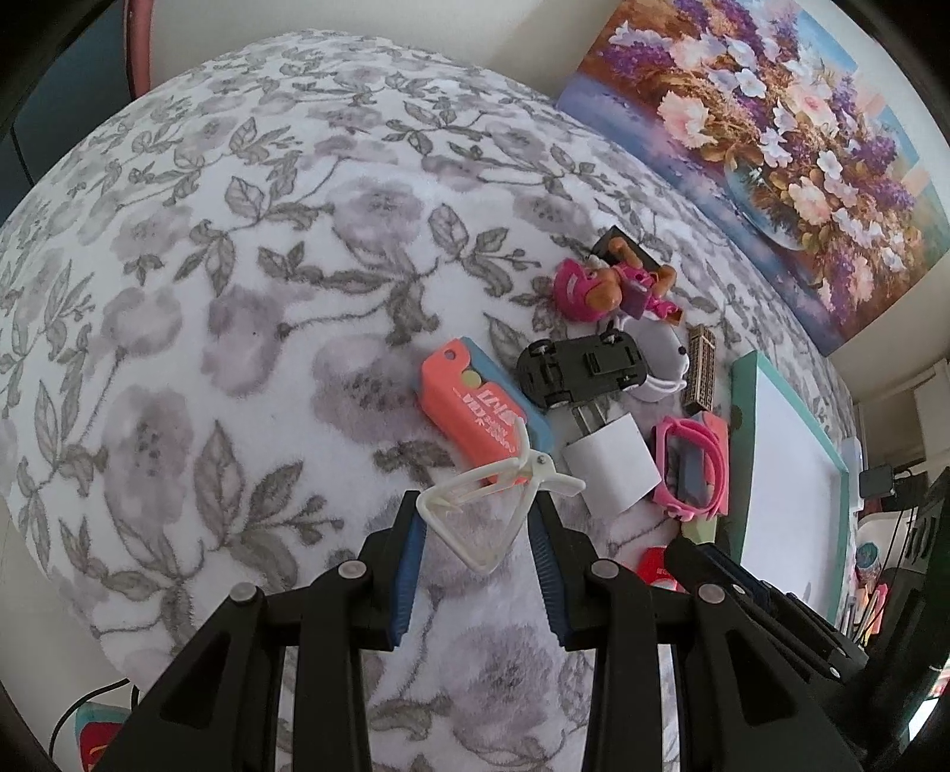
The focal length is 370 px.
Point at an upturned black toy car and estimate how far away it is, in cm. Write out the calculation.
Position in the image: (579, 365)
Edge pixels: (572, 338), (588, 401)
Apparent span = √((588 − 572)² + (401 − 338)²) = 65 px
Real span ≈ 3.5 cm
Distance from the camera = focal length × real span / apparent span = 370 × 3.5 / 65 = 19.9 cm
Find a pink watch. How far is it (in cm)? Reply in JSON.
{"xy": [692, 470], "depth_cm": 19.7}
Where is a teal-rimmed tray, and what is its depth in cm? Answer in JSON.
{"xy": [743, 415], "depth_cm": 23.1}
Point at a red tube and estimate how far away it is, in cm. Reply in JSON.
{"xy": [654, 565], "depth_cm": 17.4}
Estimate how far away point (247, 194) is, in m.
0.18
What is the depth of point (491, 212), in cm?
23.4
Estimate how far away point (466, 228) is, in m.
0.22
